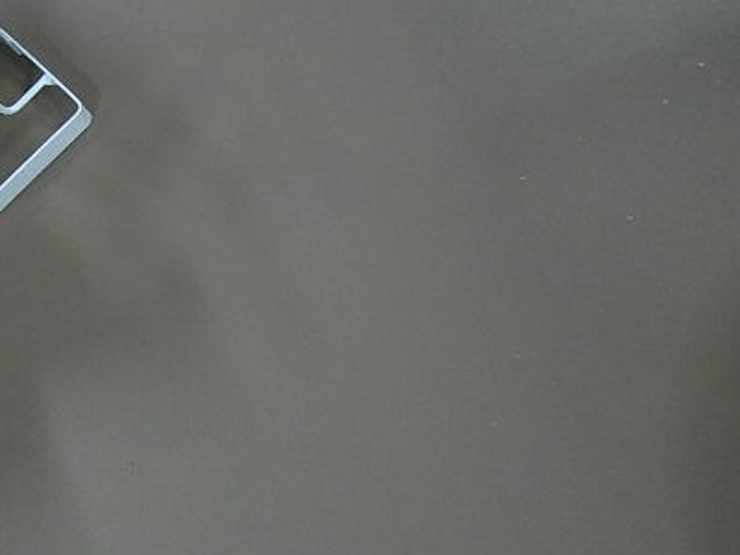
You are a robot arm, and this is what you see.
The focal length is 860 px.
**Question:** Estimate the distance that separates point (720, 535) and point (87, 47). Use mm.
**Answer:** They're about 358 mm apart.

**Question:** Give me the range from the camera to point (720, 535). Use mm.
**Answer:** Somewhere near 358 mm.

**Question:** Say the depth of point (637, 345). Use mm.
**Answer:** Estimated at 376 mm.

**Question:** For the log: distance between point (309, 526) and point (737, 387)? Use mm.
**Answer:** About 186 mm, straight-line.

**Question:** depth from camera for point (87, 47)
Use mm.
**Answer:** Looks like 415 mm.

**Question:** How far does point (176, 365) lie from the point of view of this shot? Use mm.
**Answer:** The depth is 379 mm.

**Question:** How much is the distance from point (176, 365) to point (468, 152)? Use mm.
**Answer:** I'd say 164 mm.

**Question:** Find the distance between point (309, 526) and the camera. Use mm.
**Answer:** Roughly 363 mm from the viewpoint.

